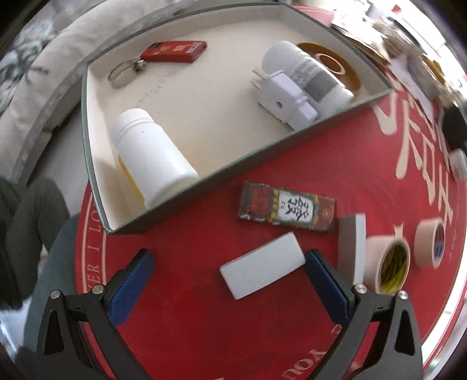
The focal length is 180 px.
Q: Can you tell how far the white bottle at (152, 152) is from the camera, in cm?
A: 8.3 cm
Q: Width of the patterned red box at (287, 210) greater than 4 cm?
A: no
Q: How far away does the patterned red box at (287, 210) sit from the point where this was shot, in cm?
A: 10.4 cm
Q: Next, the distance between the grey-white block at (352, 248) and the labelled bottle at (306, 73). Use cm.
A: 12.1 cm
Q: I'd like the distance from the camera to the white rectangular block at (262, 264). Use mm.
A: 98 mm
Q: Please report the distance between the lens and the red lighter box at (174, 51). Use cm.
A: 12.7 cm
